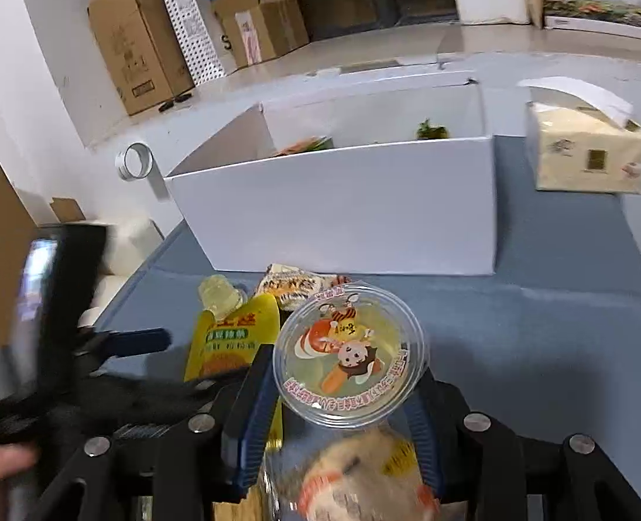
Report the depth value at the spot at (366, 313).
0.111 meters.
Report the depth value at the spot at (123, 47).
0.747 meters.
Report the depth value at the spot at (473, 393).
0.202 meters.
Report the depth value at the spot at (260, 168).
0.267 meters.
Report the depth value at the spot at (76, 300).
0.134 meters.
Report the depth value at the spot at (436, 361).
0.228 meters.
